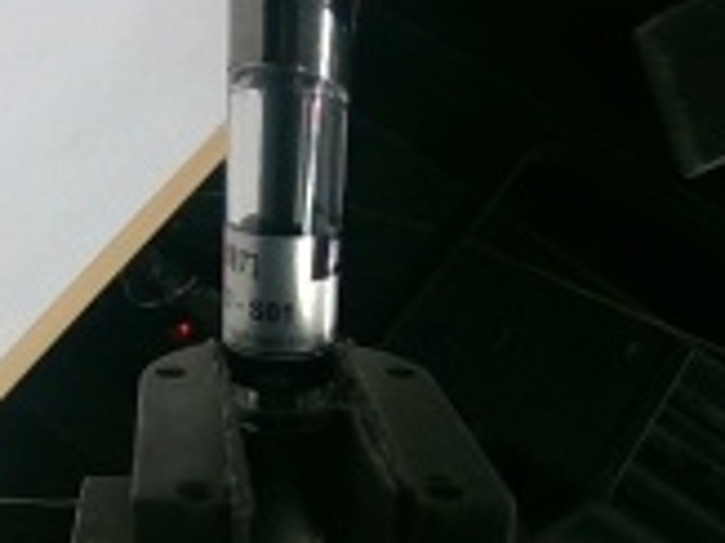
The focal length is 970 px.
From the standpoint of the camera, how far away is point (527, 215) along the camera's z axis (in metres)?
1.65

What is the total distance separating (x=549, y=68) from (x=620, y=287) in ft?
1.20

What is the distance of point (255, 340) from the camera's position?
0.290 ft

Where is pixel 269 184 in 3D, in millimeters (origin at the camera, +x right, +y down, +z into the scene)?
(-8, -7, 85)

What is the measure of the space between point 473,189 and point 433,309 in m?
0.21

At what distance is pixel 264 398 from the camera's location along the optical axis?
89 millimetres

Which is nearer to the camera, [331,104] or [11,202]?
[331,104]

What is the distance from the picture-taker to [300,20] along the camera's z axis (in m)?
0.08

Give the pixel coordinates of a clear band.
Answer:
(286, 175)

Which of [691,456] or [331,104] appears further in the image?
[691,456]

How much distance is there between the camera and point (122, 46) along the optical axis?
0.39m

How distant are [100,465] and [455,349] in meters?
0.69

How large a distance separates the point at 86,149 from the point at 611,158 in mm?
1279

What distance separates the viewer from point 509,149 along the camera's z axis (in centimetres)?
161.9

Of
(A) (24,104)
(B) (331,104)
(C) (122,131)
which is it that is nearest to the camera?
(B) (331,104)

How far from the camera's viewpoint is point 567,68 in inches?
61.66

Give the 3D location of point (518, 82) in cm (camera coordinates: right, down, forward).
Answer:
(22.9, -28.6, 159.1)

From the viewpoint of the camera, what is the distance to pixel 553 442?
5.571 feet
